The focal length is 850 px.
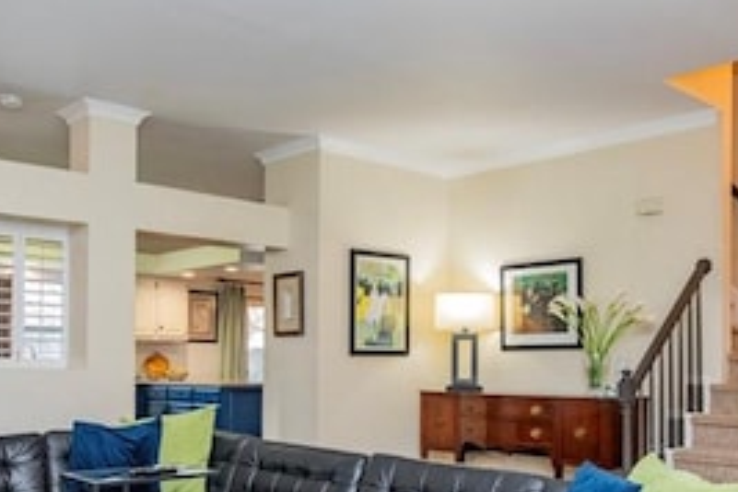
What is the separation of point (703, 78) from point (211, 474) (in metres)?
3.78

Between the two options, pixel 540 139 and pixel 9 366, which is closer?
pixel 9 366

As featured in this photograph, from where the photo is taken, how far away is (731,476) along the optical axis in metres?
4.80

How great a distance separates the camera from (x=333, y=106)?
562 cm

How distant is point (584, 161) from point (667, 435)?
2119mm

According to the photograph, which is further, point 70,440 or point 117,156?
point 117,156

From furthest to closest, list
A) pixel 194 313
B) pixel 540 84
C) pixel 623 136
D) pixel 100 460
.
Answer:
pixel 194 313 → pixel 623 136 → pixel 540 84 → pixel 100 460

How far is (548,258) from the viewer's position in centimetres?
642

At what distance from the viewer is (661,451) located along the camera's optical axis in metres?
5.16

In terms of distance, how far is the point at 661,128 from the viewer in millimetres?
5840

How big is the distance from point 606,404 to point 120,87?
143 inches

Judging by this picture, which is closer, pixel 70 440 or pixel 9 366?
pixel 70 440

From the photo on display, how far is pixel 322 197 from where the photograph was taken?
634 centimetres

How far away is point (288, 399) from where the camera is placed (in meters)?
6.37

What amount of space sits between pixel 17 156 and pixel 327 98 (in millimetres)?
2953

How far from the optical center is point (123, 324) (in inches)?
220

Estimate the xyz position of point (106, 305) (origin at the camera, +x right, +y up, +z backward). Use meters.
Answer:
(-1.68, -0.40, -5.52)

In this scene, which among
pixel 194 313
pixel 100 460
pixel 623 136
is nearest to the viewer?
pixel 100 460

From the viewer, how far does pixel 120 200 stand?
18.6 feet

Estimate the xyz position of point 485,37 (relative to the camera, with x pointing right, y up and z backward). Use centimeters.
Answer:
(59, 102, -444)

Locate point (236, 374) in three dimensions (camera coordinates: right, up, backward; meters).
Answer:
(-1.79, -1.77, -11.44)

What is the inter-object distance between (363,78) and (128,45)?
4.26ft

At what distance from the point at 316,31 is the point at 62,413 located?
285 cm
